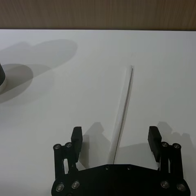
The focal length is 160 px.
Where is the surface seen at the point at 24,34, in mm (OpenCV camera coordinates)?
(-167, -145, 371)

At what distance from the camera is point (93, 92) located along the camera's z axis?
23.7cm

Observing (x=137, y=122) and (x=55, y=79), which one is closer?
(x=137, y=122)

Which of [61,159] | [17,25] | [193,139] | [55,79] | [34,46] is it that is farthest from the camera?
[17,25]

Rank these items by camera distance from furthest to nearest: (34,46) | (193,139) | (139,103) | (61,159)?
1. (34,46)
2. (139,103)
3. (193,139)
4. (61,159)

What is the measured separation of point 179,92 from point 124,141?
11.4 cm

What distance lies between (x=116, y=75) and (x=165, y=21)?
192mm

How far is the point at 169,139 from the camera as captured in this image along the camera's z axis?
0.179 meters

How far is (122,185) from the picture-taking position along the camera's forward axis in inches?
3.94

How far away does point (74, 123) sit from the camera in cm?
20.3

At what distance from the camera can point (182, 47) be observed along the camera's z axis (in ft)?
1.004

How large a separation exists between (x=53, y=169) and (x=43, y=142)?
0.036 m

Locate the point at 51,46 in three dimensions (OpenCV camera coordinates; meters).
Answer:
(-0.094, -0.106, 0.332)

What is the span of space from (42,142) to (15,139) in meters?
0.035

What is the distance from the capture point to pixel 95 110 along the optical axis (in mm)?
215

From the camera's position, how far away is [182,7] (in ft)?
1.040

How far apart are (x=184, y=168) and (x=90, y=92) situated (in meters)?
0.149

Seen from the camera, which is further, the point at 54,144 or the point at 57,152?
the point at 54,144

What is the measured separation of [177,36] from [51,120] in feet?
1.006

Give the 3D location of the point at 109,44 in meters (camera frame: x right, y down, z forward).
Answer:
(0.023, -0.108, 0.325)

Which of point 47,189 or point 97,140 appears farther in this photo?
point 97,140

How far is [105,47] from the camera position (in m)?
0.317

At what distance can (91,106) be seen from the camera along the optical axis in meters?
0.219
